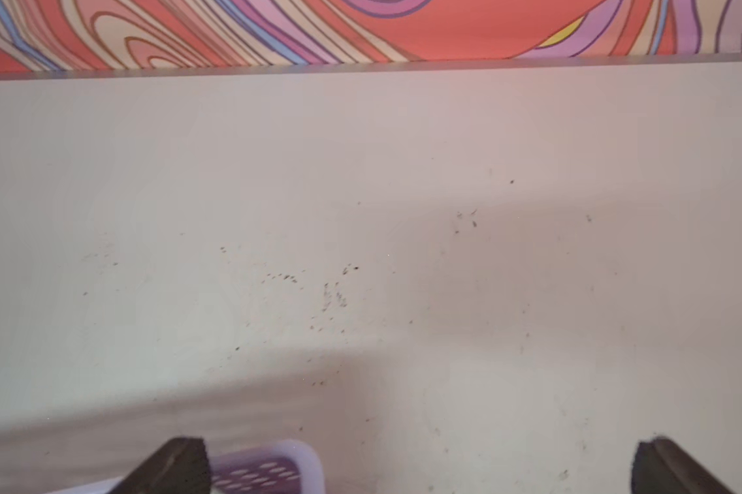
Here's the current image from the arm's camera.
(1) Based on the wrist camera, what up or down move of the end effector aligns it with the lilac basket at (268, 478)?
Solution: You need 114 mm down.
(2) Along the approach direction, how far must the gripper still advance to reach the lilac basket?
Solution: Roughly 74 mm ahead of the tips.
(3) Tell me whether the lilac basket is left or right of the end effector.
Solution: Looks like left.
